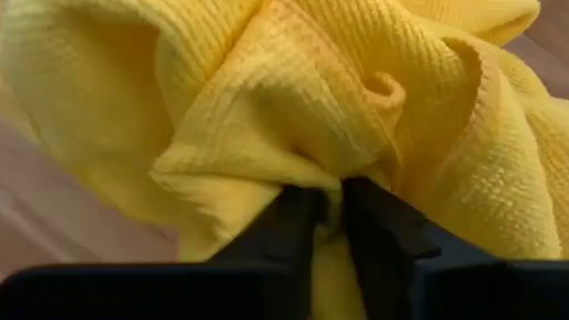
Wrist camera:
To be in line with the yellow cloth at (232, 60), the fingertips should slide 26 millimetres to the left.
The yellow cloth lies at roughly 82 millimetres from the camera.
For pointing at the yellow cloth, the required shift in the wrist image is up.
